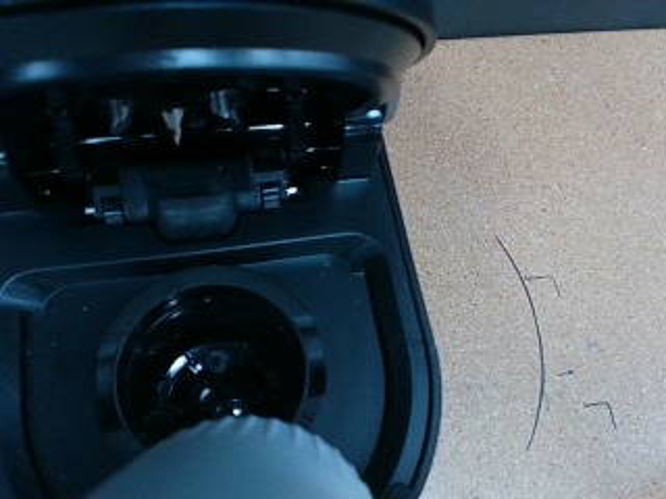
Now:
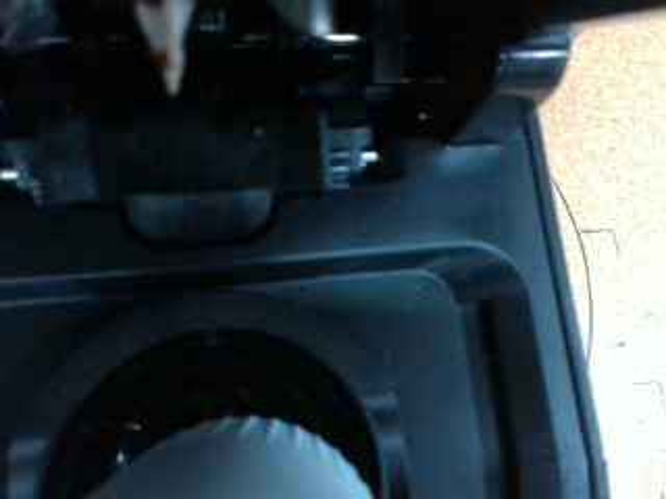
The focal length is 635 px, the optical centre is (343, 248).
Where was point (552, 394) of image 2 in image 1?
[403, 312]
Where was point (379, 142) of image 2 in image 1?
[296, 181]
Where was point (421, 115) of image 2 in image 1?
[323, 166]
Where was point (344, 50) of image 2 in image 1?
[275, 134]
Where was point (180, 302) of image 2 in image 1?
[187, 272]
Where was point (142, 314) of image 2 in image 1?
[167, 279]
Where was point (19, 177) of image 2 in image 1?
[96, 211]
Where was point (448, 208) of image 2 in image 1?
[338, 214]
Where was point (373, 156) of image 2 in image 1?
[294, 190]
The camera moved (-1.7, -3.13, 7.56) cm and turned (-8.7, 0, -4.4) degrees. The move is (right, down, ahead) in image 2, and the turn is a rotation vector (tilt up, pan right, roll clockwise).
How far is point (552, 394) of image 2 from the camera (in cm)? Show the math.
Match in image 1: (403, 312)
Lens distortion: small
Corrected for the turn = (403, 312) rotated by (8.7, 0, 4.4) degrees = (401, 220)
Disparity in y = 220 − 394 = -174 px
Pixels from centre = 220 − 248 = -28 px
Depth = (focal length × move down − pixels from centre × move ahead) / disparity = (635 × (-3.13) − (-28) × 7.56) / (-174) = (-1987.55 − (-211.68)) / (-174) = -1775.87 / (-174) = 10.2 cm
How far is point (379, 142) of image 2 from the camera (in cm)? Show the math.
Match in image 1: (296, 181)
Lens distortion: small
Corrected for the turn = (296, 181) rotated by (8.7, 0, 4.4) degrees = (304, 78)
Disparity in x = 304 − 379 = -75 px
Pixels from centre = 304 − 343 = -39 px
Depth = (focal length × move right − pixels from centre × move ahead) / disparity = (635 × (-1.7) − (-39) × 7.56) / (-75) = (-1079.5 − (-294.84)) / (-75) = -784.66 / (-75) = 10.5 cm
